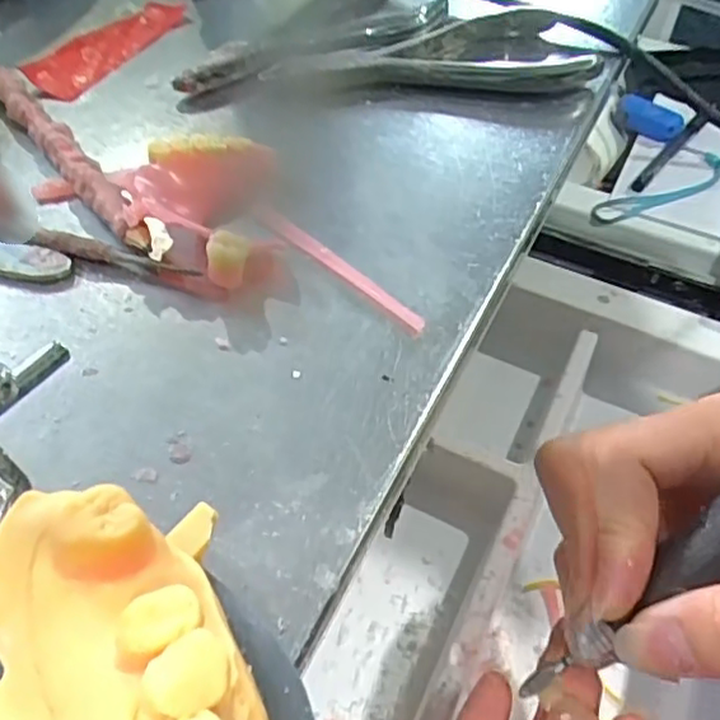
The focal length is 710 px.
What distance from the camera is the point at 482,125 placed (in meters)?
0.259

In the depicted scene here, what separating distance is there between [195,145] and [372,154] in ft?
0.201

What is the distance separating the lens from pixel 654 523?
18.4cm

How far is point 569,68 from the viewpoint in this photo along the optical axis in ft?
0.892

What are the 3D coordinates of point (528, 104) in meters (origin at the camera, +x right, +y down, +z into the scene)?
(0.064, -0.097, 0.271)

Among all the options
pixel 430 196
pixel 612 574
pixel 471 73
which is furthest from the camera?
pixel 471 73

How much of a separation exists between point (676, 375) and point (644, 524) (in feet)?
0.773

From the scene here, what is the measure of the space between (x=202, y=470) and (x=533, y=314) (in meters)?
0.287

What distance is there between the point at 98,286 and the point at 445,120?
0.458ft

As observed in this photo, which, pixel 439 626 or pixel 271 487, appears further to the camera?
pixel 439 626

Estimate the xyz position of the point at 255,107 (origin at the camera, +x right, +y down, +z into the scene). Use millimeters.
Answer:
(-39, -94, 263)

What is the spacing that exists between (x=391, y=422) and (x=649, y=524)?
0.241 feet

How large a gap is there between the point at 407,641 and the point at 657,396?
0.204 m

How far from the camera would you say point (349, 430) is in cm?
17.3

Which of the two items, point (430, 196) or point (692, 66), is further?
point (692, 66)

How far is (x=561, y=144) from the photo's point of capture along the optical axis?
0.843ft

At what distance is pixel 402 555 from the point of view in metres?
0.335

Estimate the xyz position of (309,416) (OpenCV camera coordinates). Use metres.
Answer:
(-0.012, 0.014, 0.174)

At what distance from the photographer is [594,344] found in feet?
1.311

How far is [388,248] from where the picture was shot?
21.3 cm

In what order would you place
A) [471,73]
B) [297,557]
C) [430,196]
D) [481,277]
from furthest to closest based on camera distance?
[471,73] > [430,196] > [481,277] > [297,557]

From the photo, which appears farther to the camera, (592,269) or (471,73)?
(592,269)

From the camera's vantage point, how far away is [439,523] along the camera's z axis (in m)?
0.347
